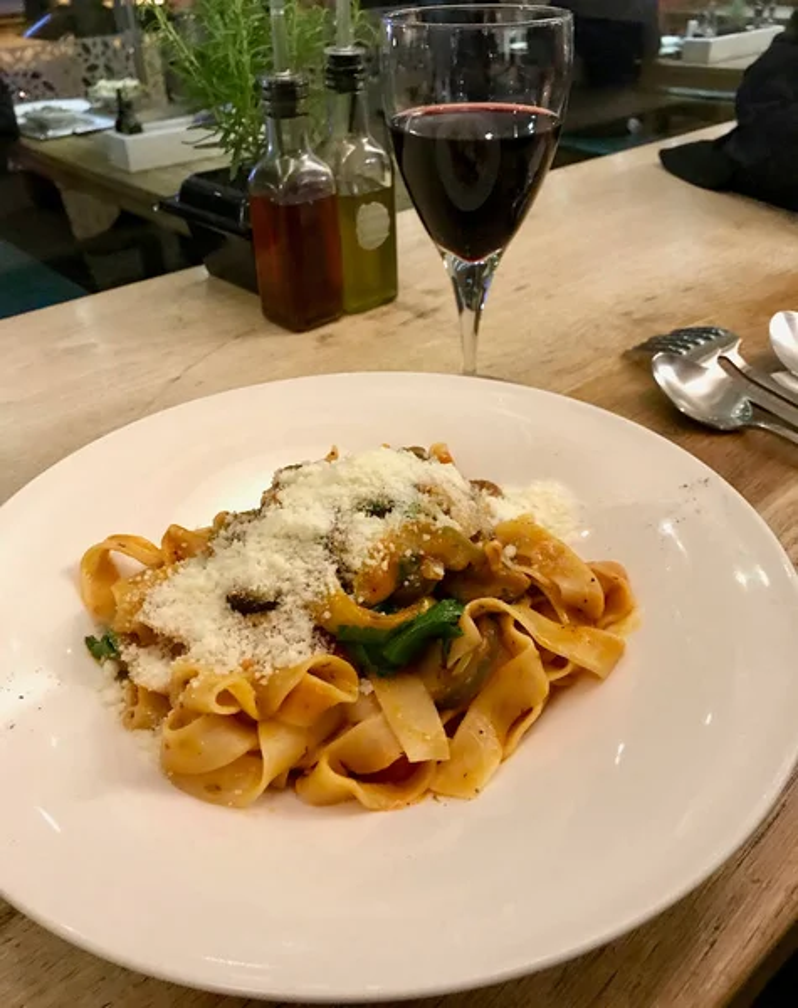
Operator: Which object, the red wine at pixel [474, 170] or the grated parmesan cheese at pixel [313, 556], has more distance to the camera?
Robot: The red wine.
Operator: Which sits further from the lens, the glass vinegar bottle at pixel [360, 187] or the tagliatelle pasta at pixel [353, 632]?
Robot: The glass vinegar bottle.
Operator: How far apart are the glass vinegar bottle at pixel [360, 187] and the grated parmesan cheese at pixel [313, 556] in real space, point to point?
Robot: Around 12.5 inches.
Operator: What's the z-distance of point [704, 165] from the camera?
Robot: Around 42.1 inches.
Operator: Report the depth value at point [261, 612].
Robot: Around 21.4 inches.
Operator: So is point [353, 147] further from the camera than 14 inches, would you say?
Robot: Yes.
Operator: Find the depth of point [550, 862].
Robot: Around 18.5 inches.
